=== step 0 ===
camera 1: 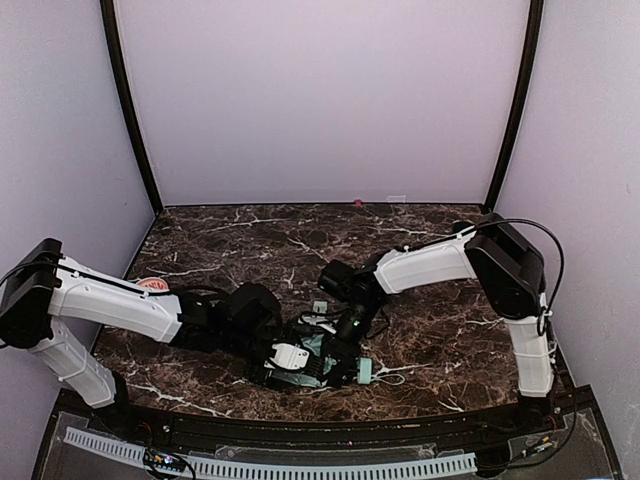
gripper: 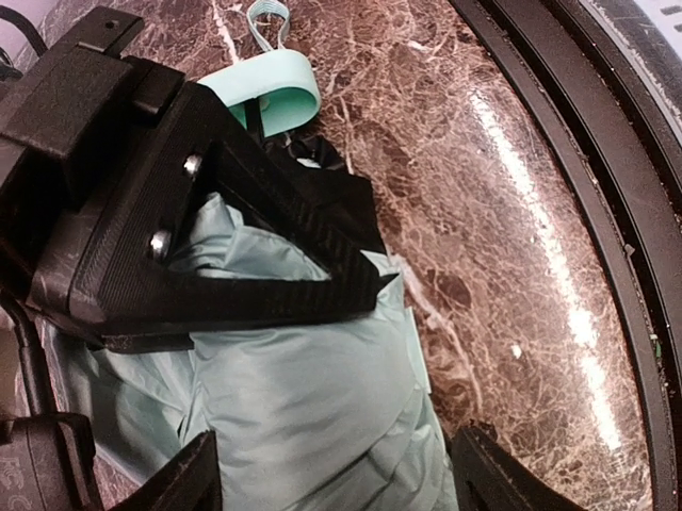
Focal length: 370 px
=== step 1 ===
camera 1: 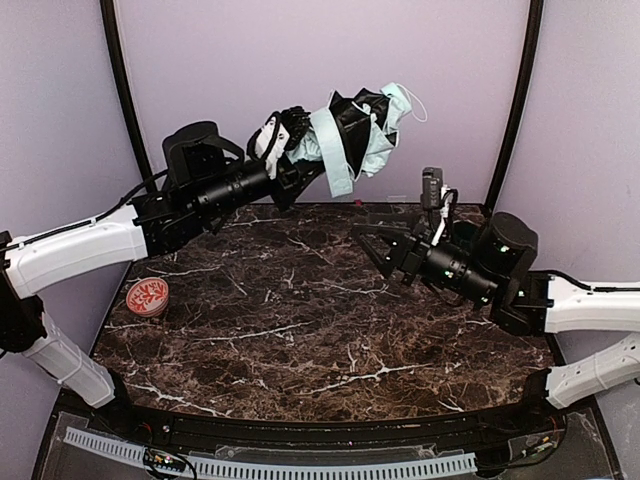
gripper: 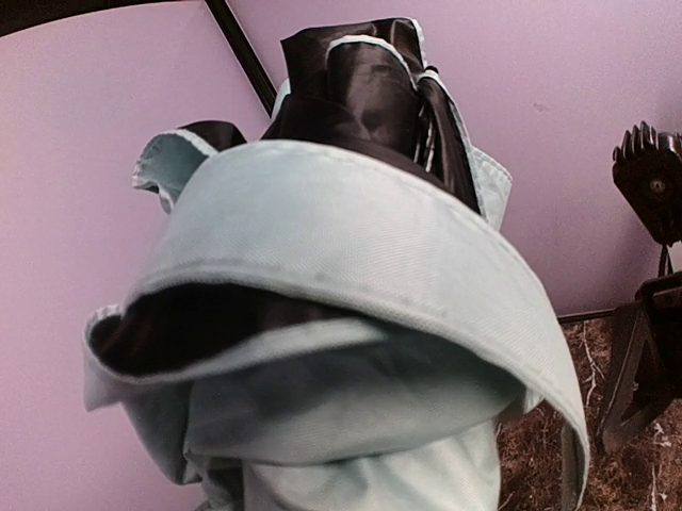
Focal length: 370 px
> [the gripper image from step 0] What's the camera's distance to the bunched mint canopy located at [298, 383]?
0.09 meters
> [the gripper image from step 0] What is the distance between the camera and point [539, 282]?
0.12 meters
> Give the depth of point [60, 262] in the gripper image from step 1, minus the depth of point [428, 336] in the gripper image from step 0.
0.30 meters
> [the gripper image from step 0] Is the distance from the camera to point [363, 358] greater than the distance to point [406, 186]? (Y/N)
N
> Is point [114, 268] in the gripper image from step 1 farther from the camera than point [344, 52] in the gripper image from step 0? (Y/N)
Y
